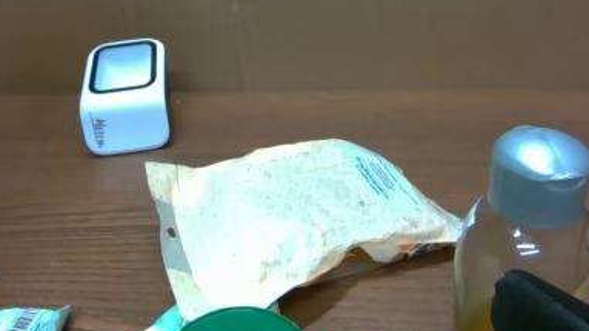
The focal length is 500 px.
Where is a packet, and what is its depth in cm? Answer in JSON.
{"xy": [309, 203], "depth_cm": 34.9}
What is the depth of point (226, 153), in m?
0.51
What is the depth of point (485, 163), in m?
0.44
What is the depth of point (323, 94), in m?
0.61
